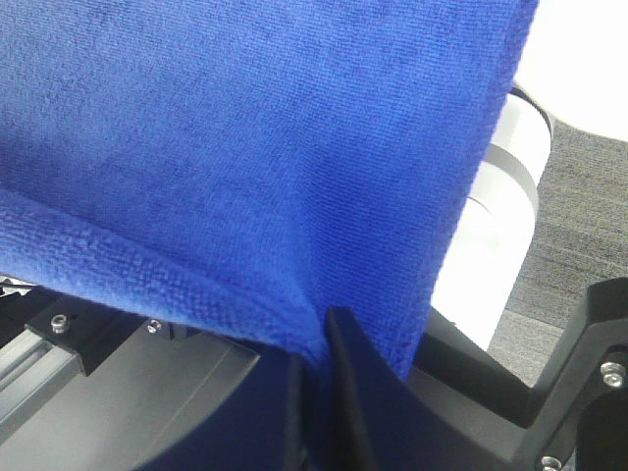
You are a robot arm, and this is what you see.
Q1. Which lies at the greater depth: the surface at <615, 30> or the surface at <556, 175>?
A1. The surface at <556, 175> is further.

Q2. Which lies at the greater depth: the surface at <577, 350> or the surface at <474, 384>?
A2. The surface at <474, 384> is further.

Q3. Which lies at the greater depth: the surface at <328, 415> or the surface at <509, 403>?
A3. The surface at <509, 403> is further.

